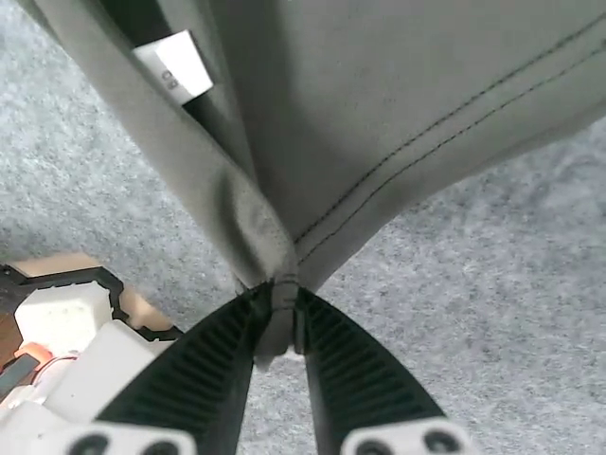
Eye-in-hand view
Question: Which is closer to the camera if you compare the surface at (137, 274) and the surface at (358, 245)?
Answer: The surface at (358, 245) is nearer.

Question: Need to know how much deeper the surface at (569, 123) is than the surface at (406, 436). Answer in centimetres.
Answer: Just about 5.6 cm.

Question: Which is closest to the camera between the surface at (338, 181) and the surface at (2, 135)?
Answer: It's the surface at (338, 181).

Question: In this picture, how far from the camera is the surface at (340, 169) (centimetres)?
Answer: Somewhere near 14.5 cm.

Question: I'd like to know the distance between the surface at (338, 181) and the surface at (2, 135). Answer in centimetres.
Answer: My estimate is 15.2 cm.

